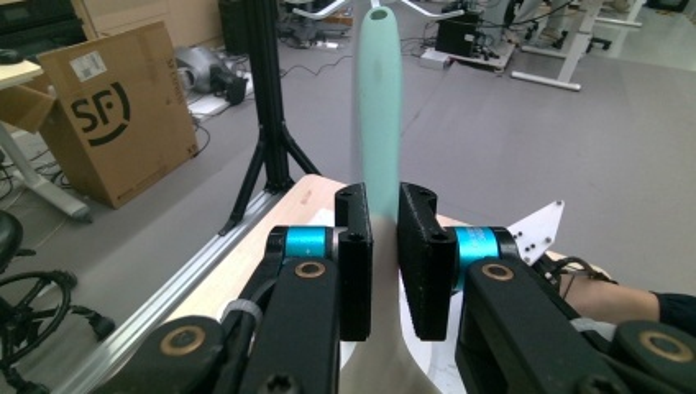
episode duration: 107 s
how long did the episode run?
The episode ran 107 s.

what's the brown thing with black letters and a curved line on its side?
It's a cardboard box.

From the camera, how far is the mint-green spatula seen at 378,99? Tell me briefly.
Estimated at 0.4 ft.

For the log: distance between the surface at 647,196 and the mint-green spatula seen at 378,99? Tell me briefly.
The distance is about 7.1 ft.

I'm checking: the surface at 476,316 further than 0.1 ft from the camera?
Yes

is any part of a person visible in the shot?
Yes, part of someone's arm is visible on the right.

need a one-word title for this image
Grasp

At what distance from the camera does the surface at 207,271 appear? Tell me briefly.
4.3 ft from the camera.

